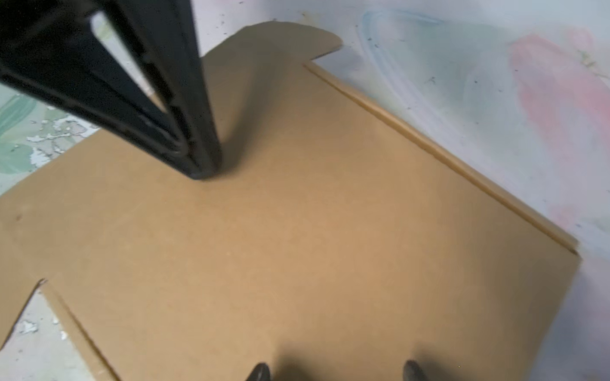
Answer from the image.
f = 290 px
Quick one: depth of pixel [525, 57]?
0.225 m

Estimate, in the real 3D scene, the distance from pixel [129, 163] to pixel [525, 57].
0.284 m

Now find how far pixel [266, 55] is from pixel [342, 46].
0.100 m

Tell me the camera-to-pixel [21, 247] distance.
0.127 m

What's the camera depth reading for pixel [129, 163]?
0.140 m

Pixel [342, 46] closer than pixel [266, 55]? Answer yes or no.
No

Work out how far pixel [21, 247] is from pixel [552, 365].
0.246 m

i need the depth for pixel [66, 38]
0.111 m

